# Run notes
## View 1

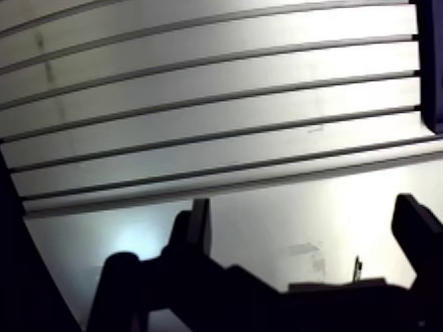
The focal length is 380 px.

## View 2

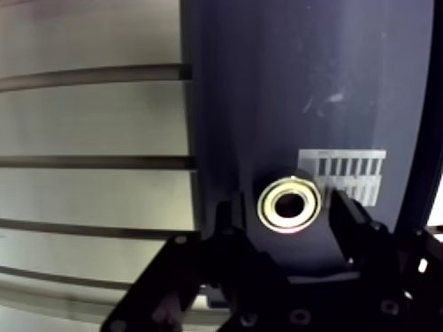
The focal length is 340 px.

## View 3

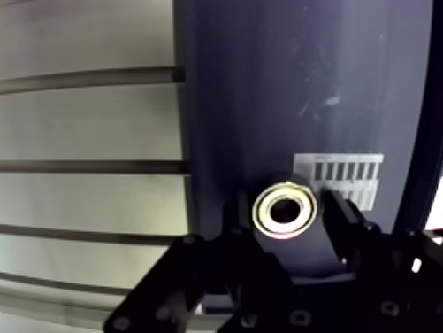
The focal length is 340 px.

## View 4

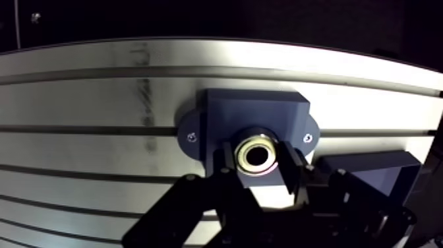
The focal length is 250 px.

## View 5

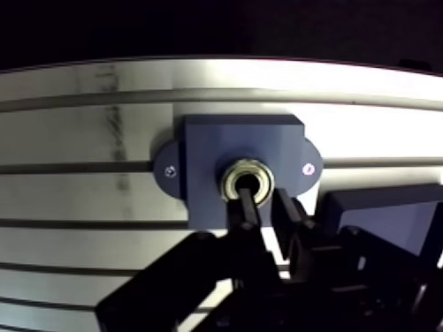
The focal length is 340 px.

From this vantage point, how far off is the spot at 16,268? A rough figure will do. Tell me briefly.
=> 27 cm, roughly.
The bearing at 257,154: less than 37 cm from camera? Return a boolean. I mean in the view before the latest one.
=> True
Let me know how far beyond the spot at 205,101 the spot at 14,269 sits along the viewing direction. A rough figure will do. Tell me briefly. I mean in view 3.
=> Close to 6 cm.
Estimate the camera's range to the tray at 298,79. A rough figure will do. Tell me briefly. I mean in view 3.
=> 15 cm or so.
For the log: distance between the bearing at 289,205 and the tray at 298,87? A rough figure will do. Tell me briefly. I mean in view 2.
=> 6 cm
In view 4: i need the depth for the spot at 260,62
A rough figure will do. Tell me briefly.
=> Approximately 18 cm.
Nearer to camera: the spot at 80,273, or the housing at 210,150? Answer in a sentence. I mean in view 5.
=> That's the housing at 210,150.
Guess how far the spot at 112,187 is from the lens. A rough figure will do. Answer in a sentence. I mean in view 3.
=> It's about 19 cm away.
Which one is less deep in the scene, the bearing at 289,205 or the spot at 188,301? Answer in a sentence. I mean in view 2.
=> It looks like the spot at 188,301 is nearer.
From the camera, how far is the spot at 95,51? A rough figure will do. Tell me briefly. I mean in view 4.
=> Roughly 17 cm.
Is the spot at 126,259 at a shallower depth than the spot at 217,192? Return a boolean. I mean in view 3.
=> False
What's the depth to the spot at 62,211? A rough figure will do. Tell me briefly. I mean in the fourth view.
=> Roughly 24 cm from the viewpoint.
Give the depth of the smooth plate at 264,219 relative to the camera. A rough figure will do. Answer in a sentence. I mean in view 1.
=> It's 54 cm away.
